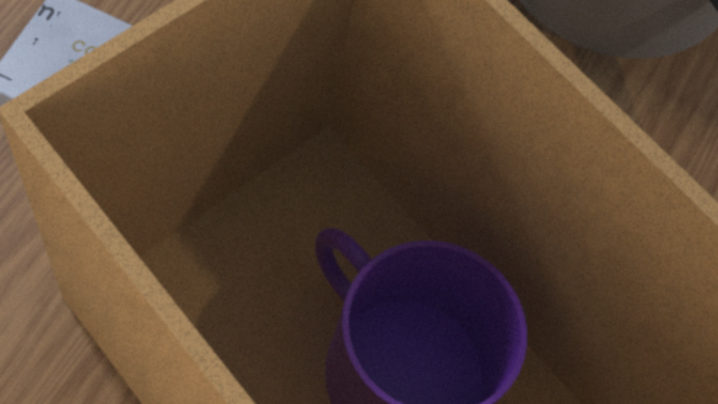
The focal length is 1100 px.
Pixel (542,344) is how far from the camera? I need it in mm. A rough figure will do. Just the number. 624
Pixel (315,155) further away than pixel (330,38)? yes
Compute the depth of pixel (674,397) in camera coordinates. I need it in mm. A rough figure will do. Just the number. 542
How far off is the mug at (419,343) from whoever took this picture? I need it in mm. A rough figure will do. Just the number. 627
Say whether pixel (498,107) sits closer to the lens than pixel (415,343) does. yes
